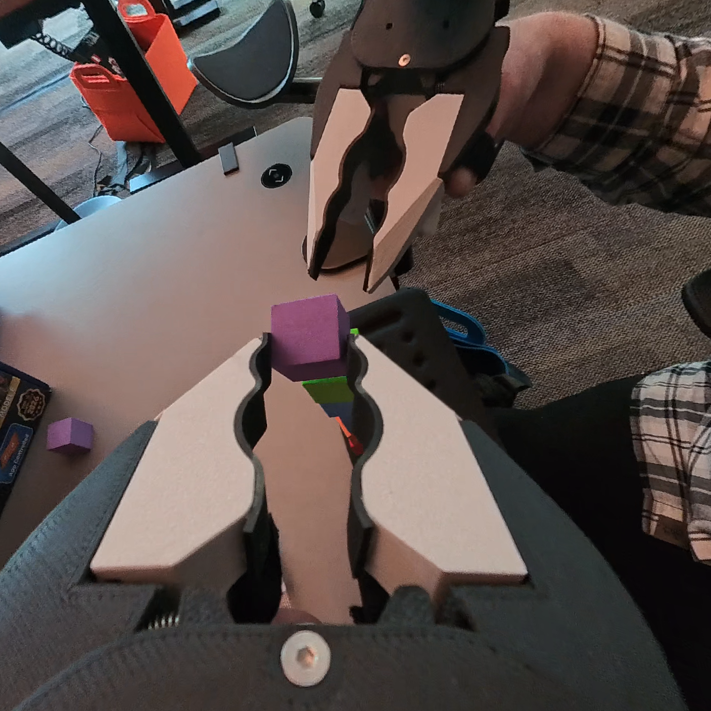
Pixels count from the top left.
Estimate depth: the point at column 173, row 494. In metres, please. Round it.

0.07 metres

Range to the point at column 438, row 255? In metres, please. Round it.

1.23 metres

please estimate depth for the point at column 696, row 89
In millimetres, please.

277 millimetres

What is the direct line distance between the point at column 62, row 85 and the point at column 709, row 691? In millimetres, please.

3051 millimetres

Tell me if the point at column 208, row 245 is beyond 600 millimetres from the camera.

no

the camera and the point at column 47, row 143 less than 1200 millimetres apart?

no

